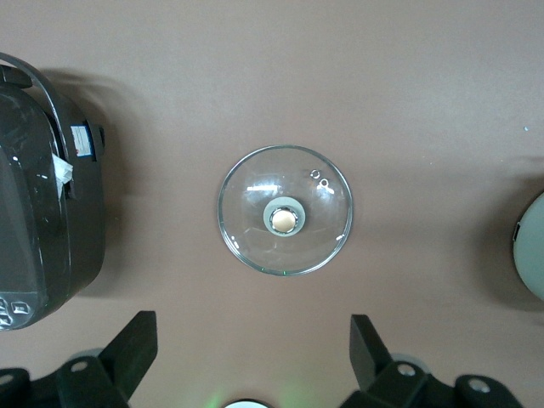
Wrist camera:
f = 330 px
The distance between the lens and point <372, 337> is 0.127 metres.
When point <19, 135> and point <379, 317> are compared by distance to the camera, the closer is point <19, 135>.
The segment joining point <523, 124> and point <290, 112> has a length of 0.388 metres.
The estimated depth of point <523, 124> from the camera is 0.543 metres.
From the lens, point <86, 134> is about 0.497 metres away.
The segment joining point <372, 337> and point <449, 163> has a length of 0.523 metres.
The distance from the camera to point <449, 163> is 0.562 metres.
